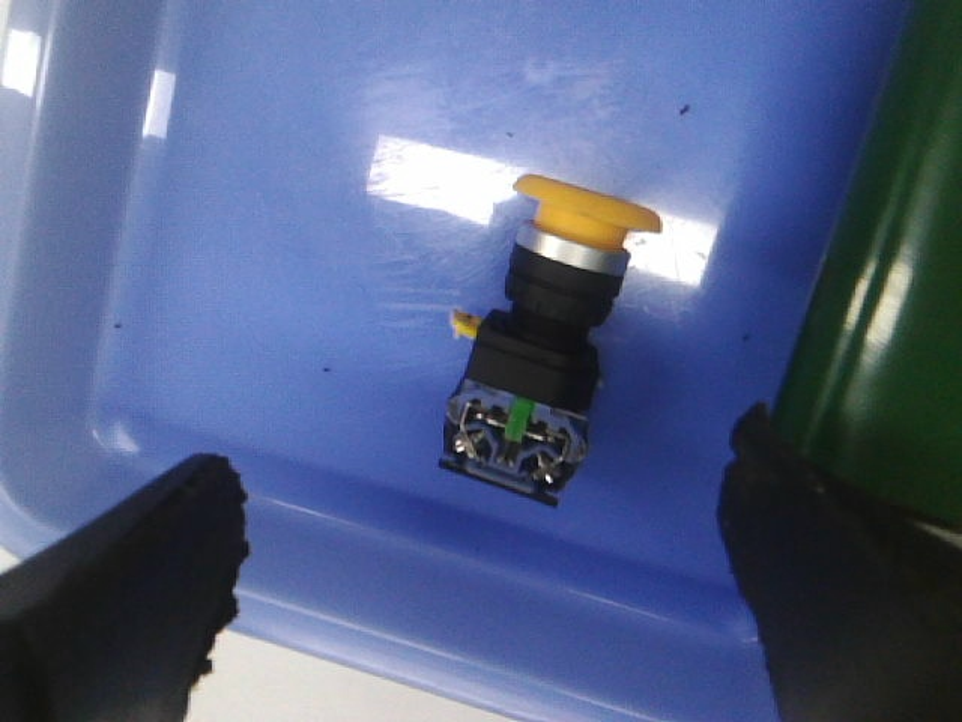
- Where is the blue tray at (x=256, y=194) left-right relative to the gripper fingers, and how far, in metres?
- 0.063 m left.
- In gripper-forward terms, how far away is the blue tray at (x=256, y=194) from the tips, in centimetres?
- 11.7 cm.
